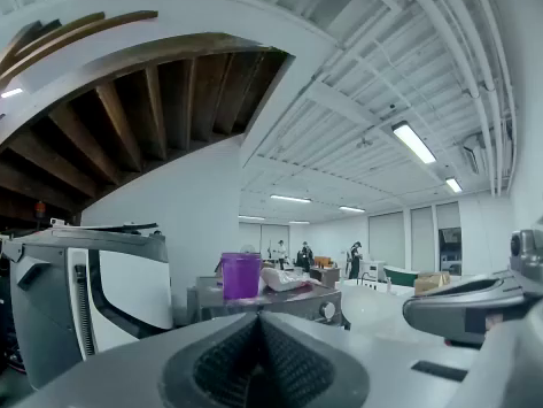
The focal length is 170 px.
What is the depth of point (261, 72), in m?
1.225
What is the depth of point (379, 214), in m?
5.167
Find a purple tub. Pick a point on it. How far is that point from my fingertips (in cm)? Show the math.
Where the fingertips would meet: pixel (265, 308), depth ≈ 11.0 cm
Purple tub: pixel (241, 276), depth ≈ 61.8 cm
Forward = object depth − fingertip depth = 61.8 − 11.0 = 50.8 cm
Right of the fingertips ≈ -5.1 cm
Down from the fingertips ≈ 11.9 cm
Total distance = √(forward² + right² + down²) = √(50.8² + (-5.1)² + 11.9²) = 52.4 cm
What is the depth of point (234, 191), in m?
2.118
